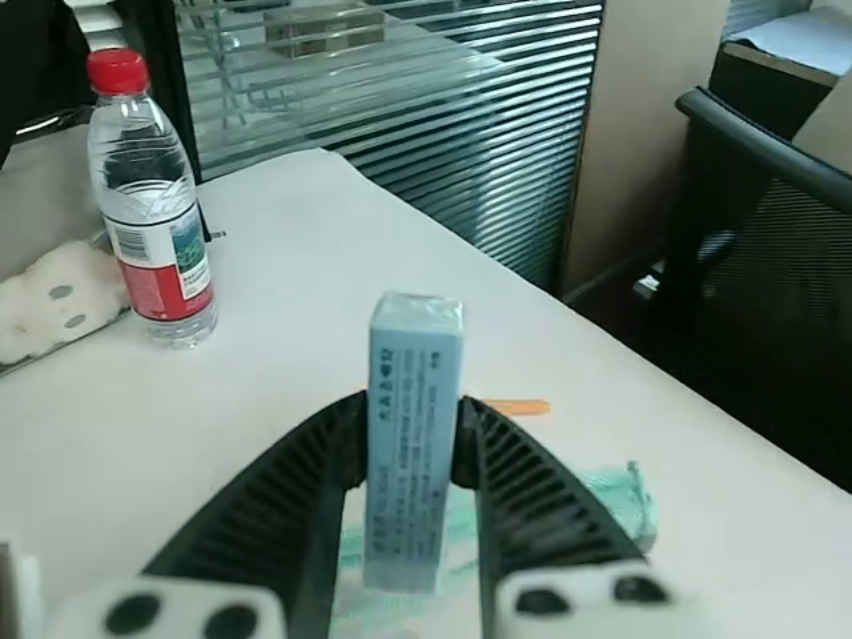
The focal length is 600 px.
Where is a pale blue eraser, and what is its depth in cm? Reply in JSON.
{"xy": [410, 441], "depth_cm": 12.7}
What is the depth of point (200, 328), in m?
0.494
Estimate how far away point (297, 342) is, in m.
0.516
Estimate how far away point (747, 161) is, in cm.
56.1
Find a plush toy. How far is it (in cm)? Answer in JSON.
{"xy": [53, 300], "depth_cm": 44.8}
